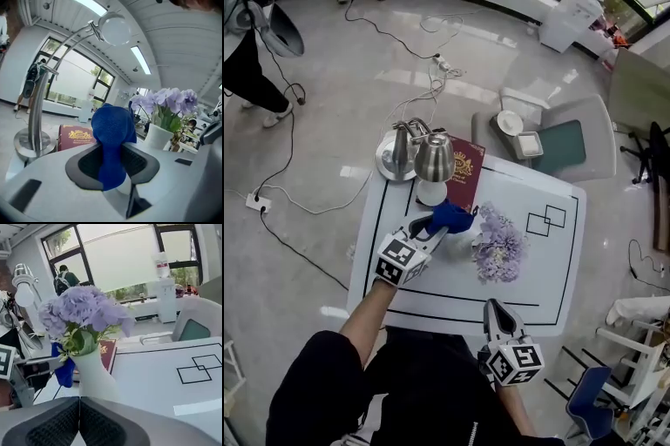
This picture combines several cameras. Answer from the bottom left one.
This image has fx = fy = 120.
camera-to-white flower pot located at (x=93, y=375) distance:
0.211 metres
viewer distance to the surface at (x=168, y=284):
2.176 metres
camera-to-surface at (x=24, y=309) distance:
2.757 metres
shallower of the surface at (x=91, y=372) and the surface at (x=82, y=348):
the surface at (x=82, y=348)
